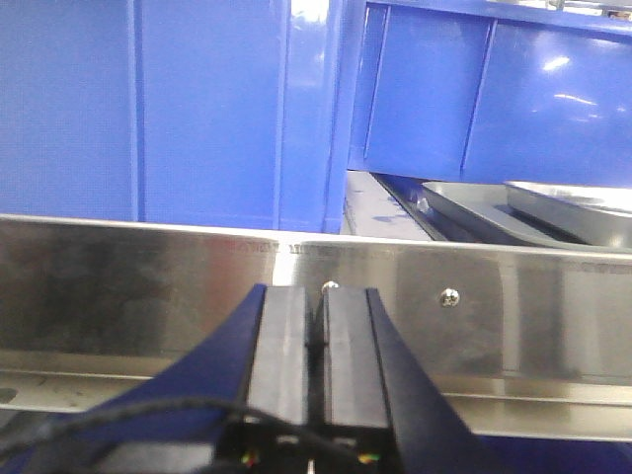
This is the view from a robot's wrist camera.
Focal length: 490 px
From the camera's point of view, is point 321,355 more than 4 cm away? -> yes
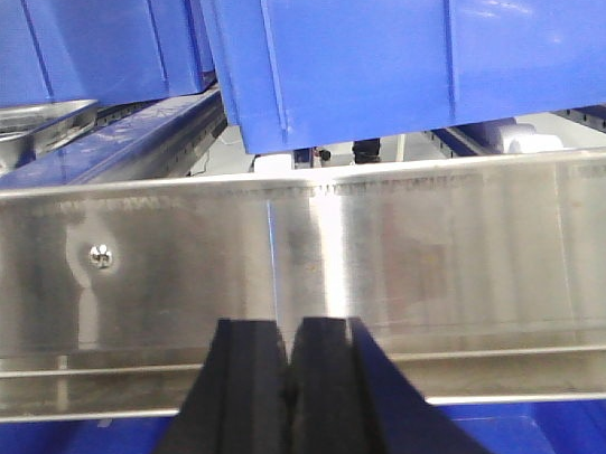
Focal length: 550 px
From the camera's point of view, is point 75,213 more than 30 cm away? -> no
